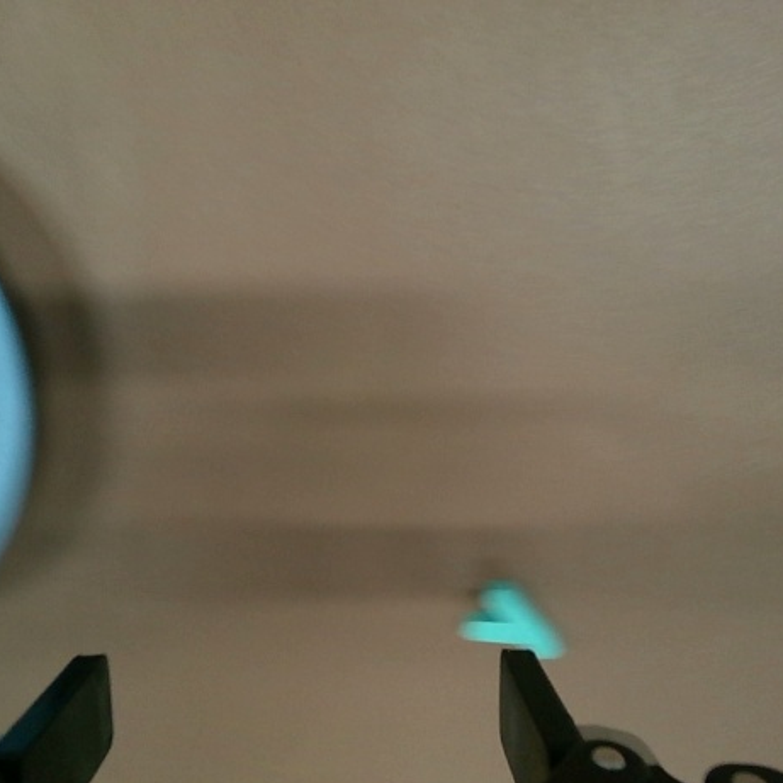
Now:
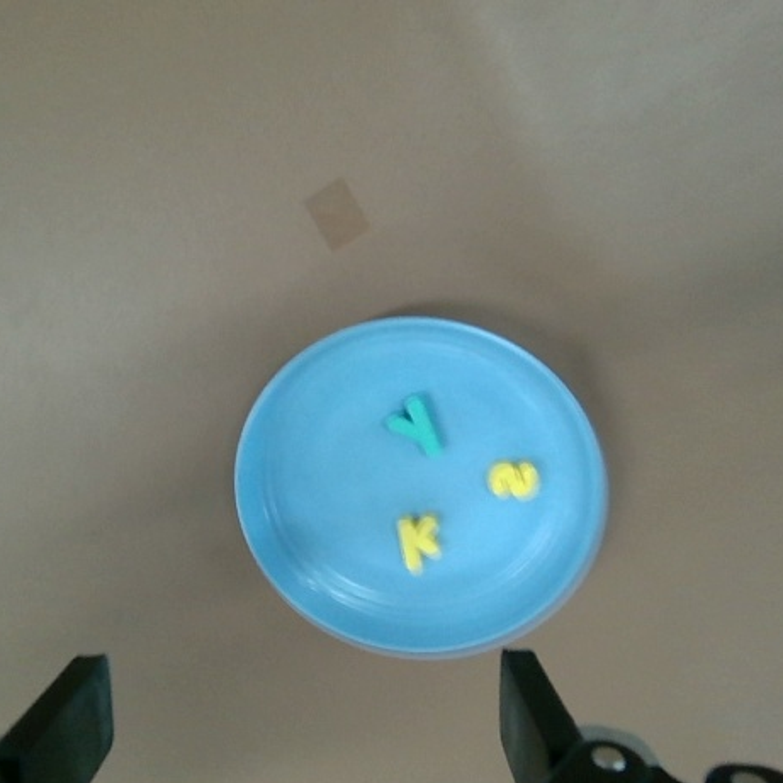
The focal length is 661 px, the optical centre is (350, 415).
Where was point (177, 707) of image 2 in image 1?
out of view
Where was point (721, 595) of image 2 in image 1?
[194, 670]
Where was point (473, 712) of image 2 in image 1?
out of view
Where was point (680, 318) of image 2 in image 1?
[215, 258]
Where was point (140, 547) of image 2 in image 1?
out of view
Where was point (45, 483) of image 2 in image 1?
out of view
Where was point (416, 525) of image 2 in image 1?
out of view
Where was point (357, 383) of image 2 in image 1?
out of view
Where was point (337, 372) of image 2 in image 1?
out of view
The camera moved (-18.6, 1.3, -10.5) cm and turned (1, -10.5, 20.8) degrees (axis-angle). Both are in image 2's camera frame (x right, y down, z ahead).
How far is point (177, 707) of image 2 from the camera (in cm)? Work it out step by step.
In image 1: out of view, so can't triangulate
Depth ≈ 45.4 cm
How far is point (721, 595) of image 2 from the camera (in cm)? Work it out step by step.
In image 1: (194, 670)
Lens distortion: small
With the camera's turn undone = (194, 670) rotated by (-1, 10.5, -20.8) degrees = (416, 697)
Disparity in x = 416 − 721 = -305 px
Pixels from centre = 416 − 350 = 66 px
Depth = (focal length × move right − pixels from centre × move ahead) / disparity = (661 × (-18.6) − 66 × (-10.5)) / (-305) = (-12294.6 − (-693)) / (-305) = -11601.6 / (-305) = 38.0 cm
